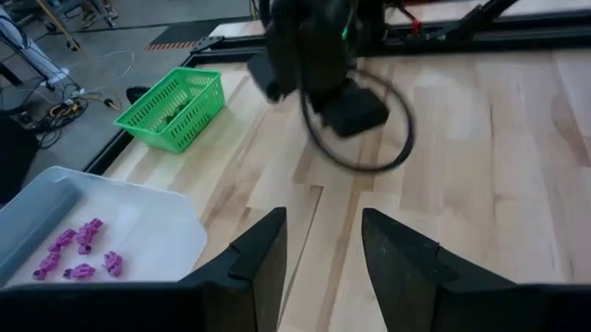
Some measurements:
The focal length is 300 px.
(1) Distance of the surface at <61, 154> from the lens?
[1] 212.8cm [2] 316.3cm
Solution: 1
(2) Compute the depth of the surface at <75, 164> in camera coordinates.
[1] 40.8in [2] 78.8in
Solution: 2
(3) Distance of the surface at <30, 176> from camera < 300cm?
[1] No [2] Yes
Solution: 2
